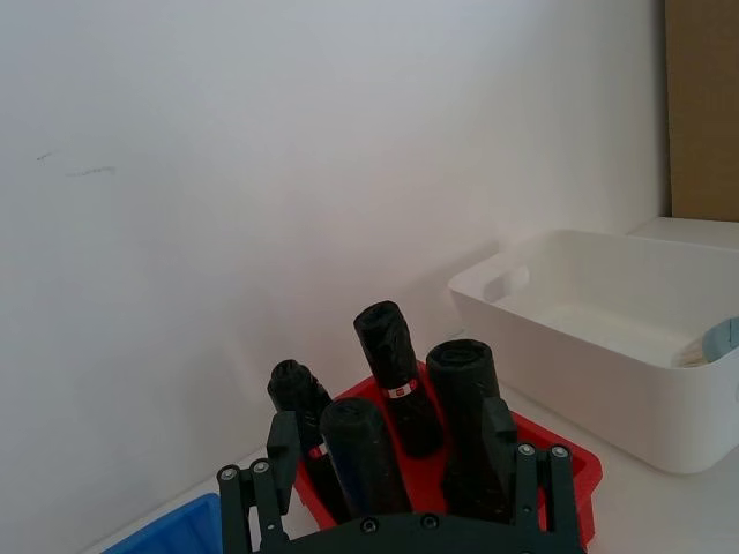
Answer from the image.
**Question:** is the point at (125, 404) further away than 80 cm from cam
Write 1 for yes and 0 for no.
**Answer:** 0

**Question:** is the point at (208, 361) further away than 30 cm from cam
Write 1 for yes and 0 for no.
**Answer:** 1

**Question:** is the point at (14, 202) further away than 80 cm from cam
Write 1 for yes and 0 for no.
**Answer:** 0

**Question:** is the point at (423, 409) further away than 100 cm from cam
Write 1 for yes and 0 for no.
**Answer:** 0

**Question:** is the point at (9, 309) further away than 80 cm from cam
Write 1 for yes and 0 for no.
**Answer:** 0

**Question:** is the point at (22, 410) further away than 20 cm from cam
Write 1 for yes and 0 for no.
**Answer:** 1

